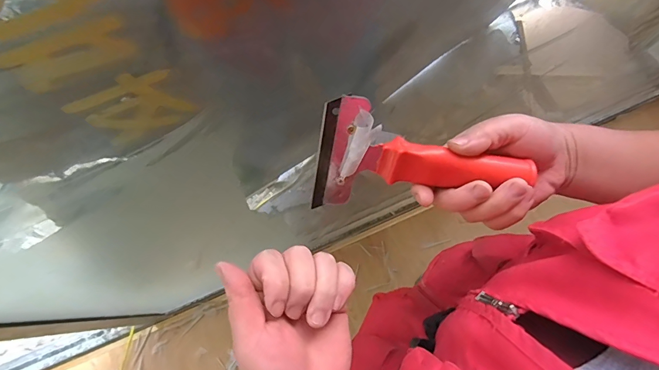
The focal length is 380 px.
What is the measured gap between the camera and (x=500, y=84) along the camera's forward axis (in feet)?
4.556

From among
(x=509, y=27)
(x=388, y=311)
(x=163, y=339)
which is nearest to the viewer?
(x=388, y=311)

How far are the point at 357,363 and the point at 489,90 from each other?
1.219 meters

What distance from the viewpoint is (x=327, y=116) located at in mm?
257

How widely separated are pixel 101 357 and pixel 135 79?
1253 mm

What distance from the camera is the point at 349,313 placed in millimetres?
1194

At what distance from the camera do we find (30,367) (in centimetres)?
117.8

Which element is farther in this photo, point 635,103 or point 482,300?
point 635,103

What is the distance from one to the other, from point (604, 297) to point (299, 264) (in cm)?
17.5

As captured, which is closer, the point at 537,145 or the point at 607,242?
the point at 607,242

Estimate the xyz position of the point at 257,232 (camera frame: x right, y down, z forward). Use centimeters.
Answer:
(-22.6, 14.9, 118.6)

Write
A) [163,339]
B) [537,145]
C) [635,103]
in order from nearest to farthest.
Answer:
[537,145], [163,339], [635,103]

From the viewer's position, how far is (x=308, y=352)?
0.833ft

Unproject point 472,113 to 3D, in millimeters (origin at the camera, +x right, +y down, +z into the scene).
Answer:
(493, -248, 1300)

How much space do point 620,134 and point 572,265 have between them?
0.491ft

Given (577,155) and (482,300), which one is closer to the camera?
(482,300)

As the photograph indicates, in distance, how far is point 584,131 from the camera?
1.003 feet

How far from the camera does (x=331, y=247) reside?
1248 mm

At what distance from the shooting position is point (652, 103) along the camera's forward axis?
4.451ft

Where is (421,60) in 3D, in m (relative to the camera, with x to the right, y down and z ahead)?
(0.368, -0.500, 1.513)

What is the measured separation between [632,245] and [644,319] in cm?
4.0

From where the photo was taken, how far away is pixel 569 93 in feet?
4.460

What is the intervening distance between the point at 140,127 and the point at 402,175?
24.8 centimetres
